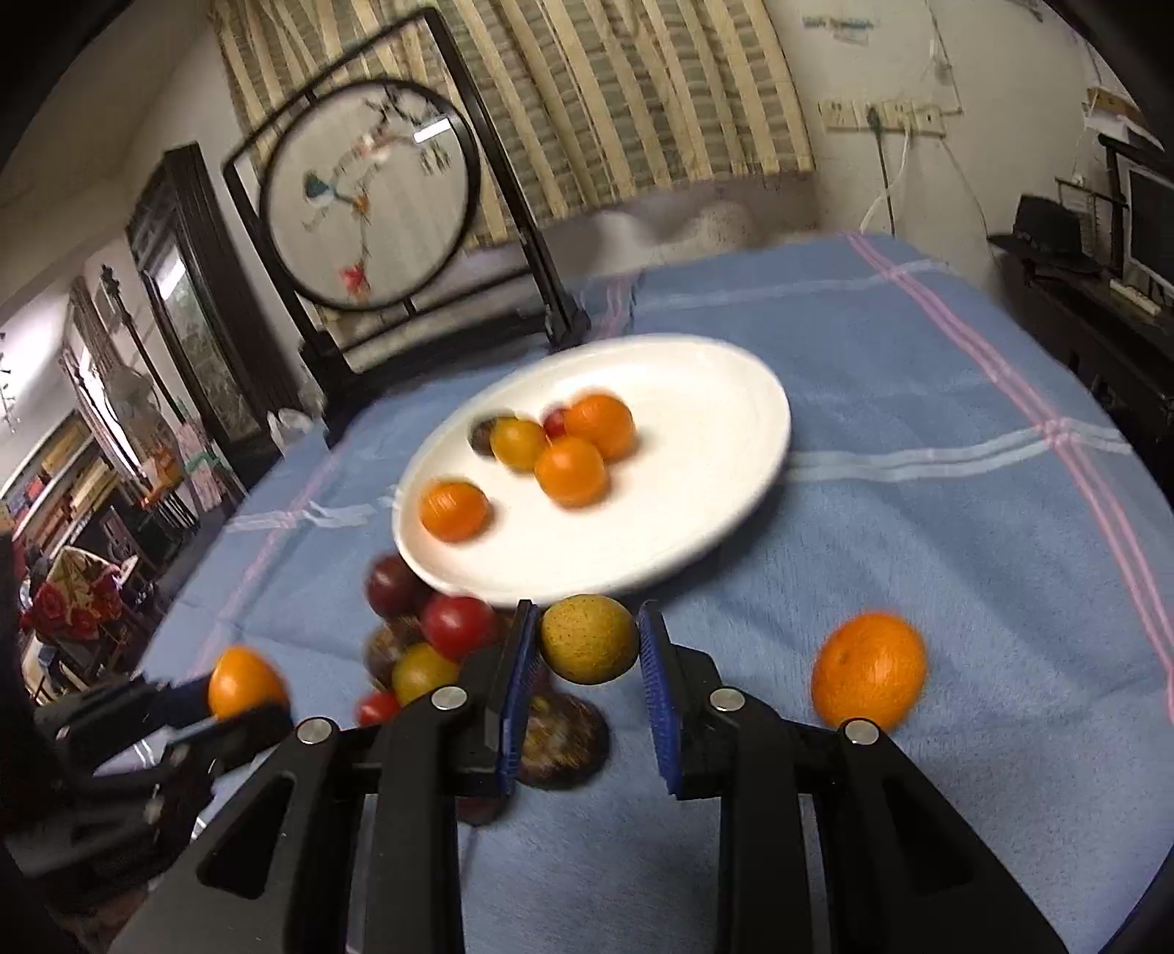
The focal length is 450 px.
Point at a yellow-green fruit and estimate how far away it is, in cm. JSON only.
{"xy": [589, 639], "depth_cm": 11.2}
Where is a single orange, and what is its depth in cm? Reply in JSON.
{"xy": [870, 672], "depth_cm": 11.3}
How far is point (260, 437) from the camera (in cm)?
143.9
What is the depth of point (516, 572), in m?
0.243
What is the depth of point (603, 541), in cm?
24.1
